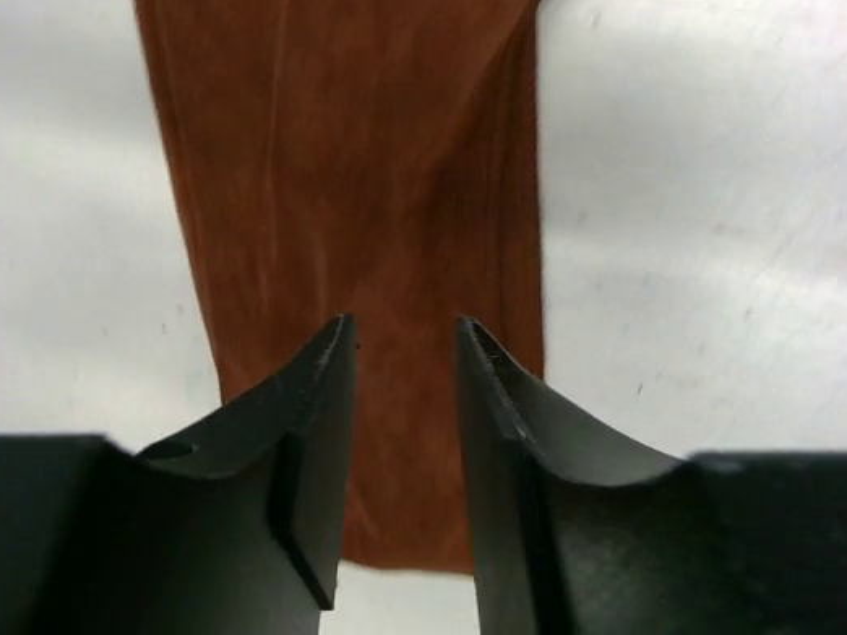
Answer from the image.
The side offset from the fingertips to the rust-brown towel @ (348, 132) works out to 20 millimeters left.
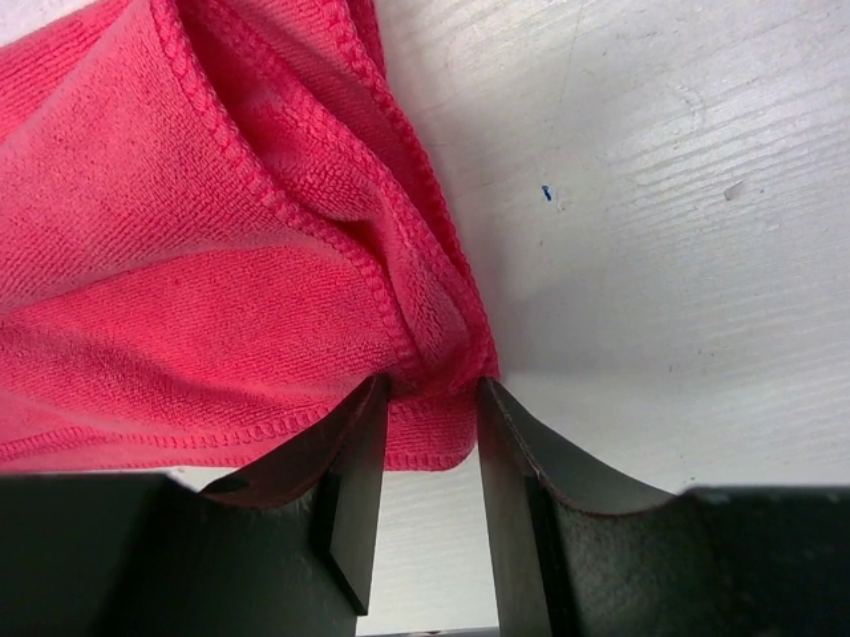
The side offset from the fingertips to the pink towel @ (201, 266) works out to 65 millimeters left.
